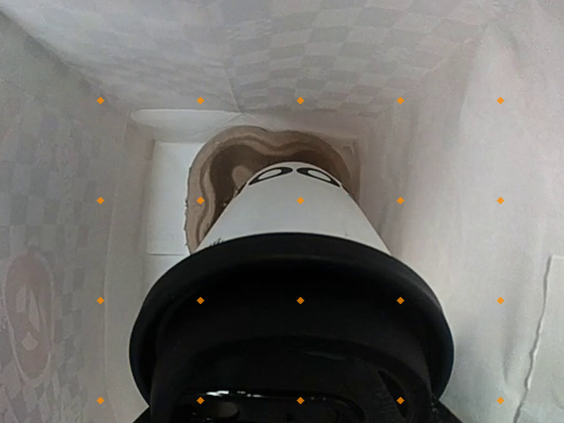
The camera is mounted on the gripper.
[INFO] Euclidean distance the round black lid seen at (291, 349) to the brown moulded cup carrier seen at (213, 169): 17 centimeters.
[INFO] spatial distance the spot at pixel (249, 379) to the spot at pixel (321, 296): 2 centimeters.
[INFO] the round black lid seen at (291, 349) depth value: 6 centimeters.
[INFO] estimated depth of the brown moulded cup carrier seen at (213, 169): 22 centimeters.
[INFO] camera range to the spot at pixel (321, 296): 7 centimeters.
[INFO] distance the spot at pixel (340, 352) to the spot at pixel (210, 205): 17 centimeters.
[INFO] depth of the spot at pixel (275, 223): 9 centimeters.
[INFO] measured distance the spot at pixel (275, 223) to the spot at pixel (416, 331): 4 centimeters.
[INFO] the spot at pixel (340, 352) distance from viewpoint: 6 centimeters.
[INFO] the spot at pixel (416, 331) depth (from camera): 7 centimeters.
